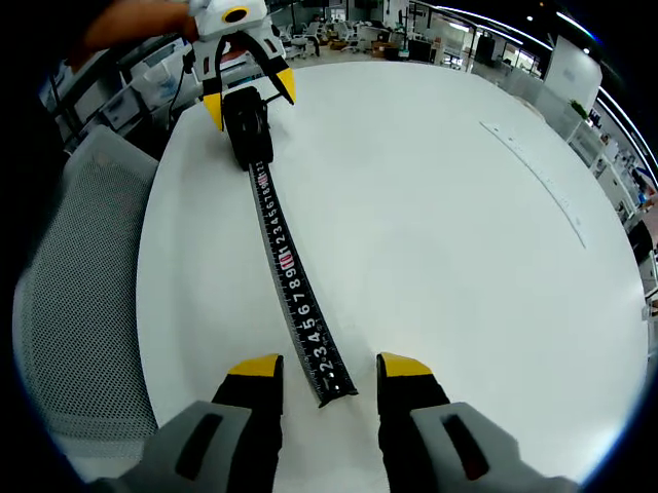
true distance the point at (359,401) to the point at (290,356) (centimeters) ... 5.7
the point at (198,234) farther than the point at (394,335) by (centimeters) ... 4.8
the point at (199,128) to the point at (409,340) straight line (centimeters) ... 46.1
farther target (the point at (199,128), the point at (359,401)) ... point at (199,128)
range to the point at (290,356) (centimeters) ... 13.9
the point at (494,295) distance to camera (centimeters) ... 14.9
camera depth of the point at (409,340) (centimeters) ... 14.0
